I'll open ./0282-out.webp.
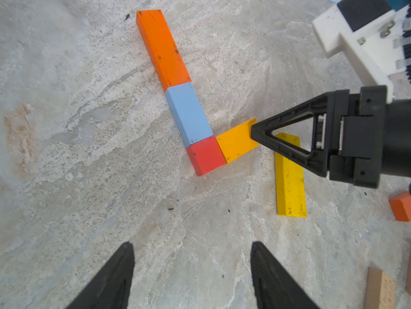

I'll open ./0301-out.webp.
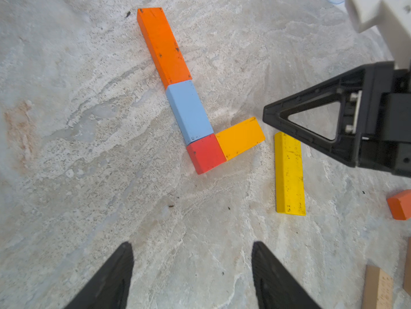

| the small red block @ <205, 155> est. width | 0.032 metres |
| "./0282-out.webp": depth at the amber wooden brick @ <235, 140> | 0.208 metres |
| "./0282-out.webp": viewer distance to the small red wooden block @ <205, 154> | 0.191 metres |
